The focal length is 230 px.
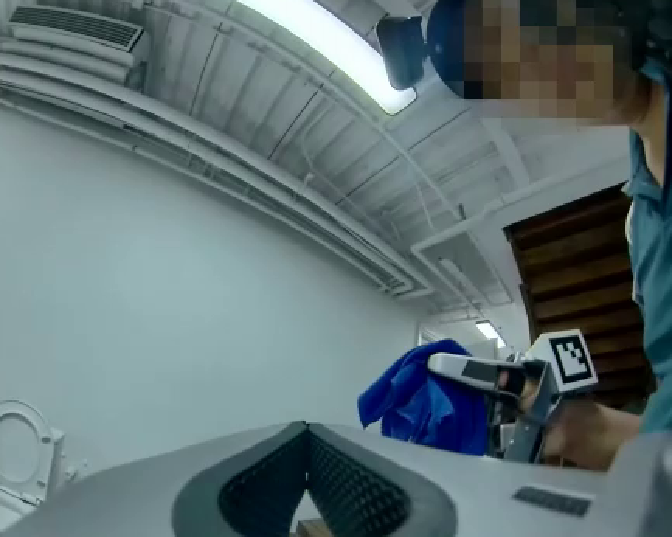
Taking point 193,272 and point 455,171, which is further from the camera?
point 455,171

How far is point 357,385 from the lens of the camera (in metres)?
2.077

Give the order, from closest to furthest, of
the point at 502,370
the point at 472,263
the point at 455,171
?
the point at 502,370, the point at 455,171, the point at 472,263

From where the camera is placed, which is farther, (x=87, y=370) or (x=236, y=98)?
(x=236, y=98)

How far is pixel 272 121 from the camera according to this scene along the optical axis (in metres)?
1.620

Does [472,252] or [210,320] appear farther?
[472,252]

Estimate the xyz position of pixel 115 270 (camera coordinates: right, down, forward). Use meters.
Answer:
(-1.360, -0.040, 1.097)

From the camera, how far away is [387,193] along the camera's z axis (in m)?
2.062

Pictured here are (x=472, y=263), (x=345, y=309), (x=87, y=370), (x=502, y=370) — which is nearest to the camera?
(x=502, y=370)

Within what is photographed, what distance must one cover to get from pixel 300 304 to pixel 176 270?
1.019 m

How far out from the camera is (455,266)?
7.635ft

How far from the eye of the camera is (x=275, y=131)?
1685 mm

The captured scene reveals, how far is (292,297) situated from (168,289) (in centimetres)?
97.2

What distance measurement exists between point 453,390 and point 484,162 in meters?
2.005

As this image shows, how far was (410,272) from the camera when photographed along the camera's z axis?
7.850 ft

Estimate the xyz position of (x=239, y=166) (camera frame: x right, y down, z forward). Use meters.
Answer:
(-0.662, -0.748, 1.560)

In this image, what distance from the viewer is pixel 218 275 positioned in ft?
5.131

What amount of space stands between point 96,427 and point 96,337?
53.8 cm

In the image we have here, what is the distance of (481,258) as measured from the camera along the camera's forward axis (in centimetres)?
250.2

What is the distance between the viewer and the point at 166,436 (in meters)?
0.951

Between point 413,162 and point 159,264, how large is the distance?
1.808 m

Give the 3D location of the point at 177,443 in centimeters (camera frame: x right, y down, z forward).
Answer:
(-94.7, 104.6, 97.6)

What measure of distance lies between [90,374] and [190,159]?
5.463ft
